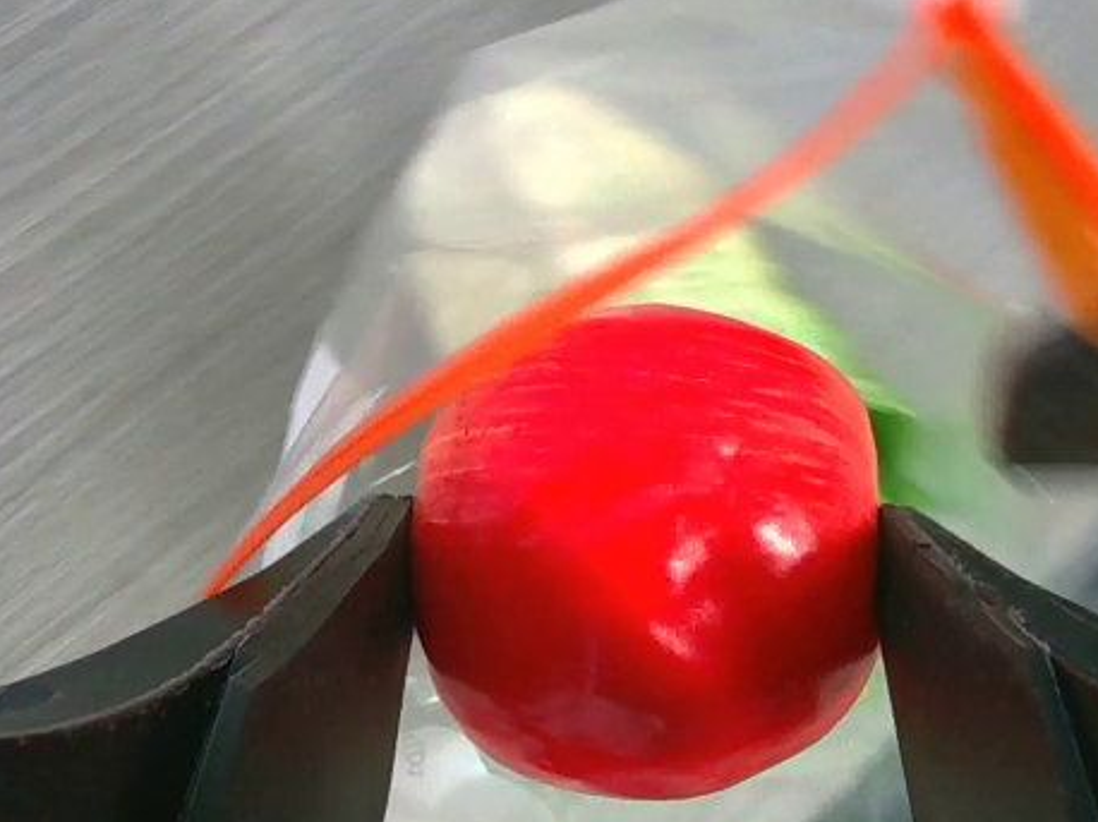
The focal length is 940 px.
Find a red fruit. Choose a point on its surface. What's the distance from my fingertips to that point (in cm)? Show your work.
Where the fingertips would meet: at (647, 528), depth ≈ 14.9 cm
Red fruit: at (648, 504), depth ≈ 12.0 cm
Ahead = object depth - fingertip depth = 12.0 - 14.9 = -2.9 cm
Right of the fingertips ≈ 0.1 cm
Down from the fingertips ≈ -0.7 cm
Straight-line distance = √(ahead² + right² + down²) = √((-2.9)² + 0.1² + (-0.7)²) = 3.0 cm
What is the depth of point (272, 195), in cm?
30.2
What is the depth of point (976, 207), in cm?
37.9
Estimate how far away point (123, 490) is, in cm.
28.8
